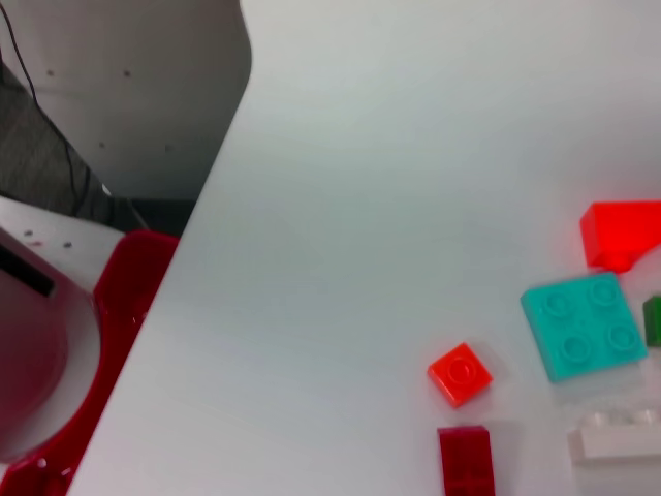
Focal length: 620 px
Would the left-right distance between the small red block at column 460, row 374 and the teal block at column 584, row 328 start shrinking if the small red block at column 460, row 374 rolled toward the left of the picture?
no
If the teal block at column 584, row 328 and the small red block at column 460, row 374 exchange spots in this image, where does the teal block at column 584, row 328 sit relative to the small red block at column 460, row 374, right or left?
left
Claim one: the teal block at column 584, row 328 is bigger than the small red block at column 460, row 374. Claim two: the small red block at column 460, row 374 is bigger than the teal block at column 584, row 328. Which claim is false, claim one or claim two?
claim two
